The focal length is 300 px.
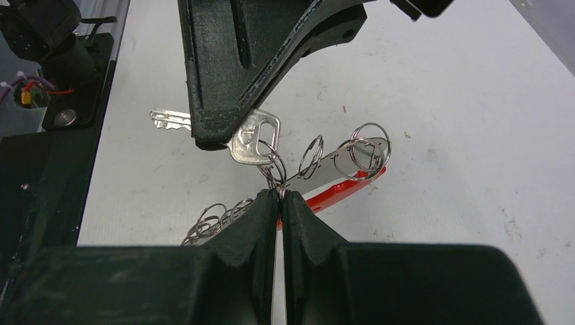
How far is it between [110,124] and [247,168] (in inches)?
8.45

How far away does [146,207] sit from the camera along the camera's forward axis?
354 mm

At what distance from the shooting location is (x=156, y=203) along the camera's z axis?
0.356 m

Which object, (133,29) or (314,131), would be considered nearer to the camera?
(314,131)

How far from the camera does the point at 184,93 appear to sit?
17.44 inches

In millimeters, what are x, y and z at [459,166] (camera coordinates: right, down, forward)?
(219, 5, 369)

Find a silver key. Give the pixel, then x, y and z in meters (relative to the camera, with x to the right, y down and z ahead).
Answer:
(252,140), at (-0.014, -0.009, 0.122)

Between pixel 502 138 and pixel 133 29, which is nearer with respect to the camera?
pixel 502 138

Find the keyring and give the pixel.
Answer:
(274,166)

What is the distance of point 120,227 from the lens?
0.342 m

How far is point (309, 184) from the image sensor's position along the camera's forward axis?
141 millimetres

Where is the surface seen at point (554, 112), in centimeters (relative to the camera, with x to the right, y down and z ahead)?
(37.6, -7.0, 40.6)

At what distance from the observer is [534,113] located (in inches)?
16.00

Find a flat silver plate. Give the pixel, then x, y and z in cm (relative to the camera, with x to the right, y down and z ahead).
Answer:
[330,167], at (2.1, 0.3, 13.8)

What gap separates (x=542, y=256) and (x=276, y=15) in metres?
0.374

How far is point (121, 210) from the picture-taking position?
353 mm

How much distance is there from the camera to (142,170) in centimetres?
37.9

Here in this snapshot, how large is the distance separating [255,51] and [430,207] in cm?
30.4

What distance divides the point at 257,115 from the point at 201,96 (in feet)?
0.078

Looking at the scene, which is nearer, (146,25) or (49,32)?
(49,32)
